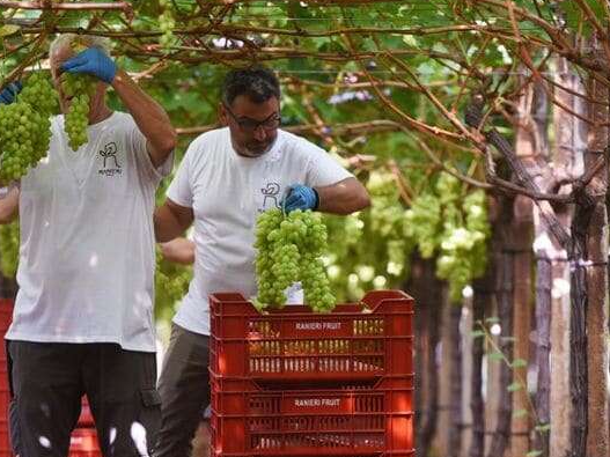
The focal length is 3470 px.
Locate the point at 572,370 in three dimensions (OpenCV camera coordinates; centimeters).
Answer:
(110, 58, 1423)

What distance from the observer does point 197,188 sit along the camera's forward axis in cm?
1415

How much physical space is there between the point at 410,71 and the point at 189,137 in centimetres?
813

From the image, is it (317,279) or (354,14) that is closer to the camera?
(317,279)

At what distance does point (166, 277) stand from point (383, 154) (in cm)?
661

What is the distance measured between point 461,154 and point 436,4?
29.8 ft

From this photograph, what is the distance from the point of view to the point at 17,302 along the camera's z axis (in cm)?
1207

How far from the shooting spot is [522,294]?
20484mm

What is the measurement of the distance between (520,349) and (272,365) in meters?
8.09

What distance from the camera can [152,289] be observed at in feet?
39.7

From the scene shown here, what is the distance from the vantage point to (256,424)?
11.5m

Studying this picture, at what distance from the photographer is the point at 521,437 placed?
19857 mm

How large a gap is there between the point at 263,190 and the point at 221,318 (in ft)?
7.87

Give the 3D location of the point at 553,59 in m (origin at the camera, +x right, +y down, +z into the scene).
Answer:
(1.29, -0.88, 18.05)

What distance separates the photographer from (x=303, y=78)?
20.7 m

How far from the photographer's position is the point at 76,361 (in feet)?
39.0

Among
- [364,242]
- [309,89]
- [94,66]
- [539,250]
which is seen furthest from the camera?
[364,242]

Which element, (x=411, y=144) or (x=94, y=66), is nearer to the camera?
(x=94, y=66)

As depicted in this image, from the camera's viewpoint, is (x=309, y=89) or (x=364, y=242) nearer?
(x=309, y=89)

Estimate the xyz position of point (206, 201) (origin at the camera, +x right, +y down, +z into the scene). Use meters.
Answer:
(-0.40, -0.11, 13.94)

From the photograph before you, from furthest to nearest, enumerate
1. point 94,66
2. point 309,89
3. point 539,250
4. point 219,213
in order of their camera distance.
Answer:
point 309,89 → point 539,250 → point 219,213 → point 94,66

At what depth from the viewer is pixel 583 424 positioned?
13981 millimetres

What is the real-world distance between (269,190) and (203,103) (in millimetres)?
6944
